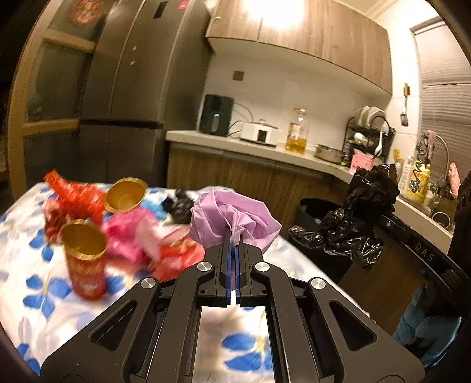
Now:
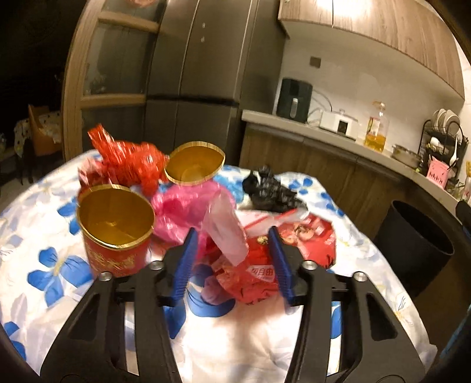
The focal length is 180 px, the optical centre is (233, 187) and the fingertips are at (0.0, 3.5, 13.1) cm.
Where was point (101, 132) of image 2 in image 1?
[56, 176]
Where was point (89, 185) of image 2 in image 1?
[52, 221]
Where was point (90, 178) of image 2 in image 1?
[52, 215]
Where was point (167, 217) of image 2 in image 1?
[113, 238]
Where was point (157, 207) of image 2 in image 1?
[105, 232]
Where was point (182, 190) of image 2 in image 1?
[119, 217]
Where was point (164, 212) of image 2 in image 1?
[110, 235]
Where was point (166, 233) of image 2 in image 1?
[113, 249]
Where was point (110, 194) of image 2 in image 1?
[74, 227]
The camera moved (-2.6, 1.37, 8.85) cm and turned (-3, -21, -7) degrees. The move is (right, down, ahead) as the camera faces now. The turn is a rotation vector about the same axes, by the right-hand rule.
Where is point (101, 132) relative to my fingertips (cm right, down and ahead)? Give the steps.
In image 1: (56, 176)
Lens distortion: too large to triangulate
Estimated depth ~ 19.1 cm
Right of the camera ~ -18.4 cm
Down from the camera ~ -7.7 cm
From the fingertips = (right, down, depth) - fingertips = (-18.4, -7.7, 19.1) - (0.0, 3.5, 13.1) = (-18.4, -11.2, 6.0) cm
If I closed now, would that point be between the fingertips? no
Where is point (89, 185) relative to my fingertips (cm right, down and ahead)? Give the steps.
In image 1: (52, 221)
Lens distortion: too large to triangulate
Estimated depth ~ 18.3 cm
Right of the camera ~ -19.2 cm
Down from the camera ~ -0.3 cm
From the fingertips = (right, down, depth) - fingertips = (-19.2, -0.3, 18.3) - (0.0, 3.5, 13.1) = (-19.2, -3.8, 5.2) cm
If I closed now, would that point be between the fingertips? no
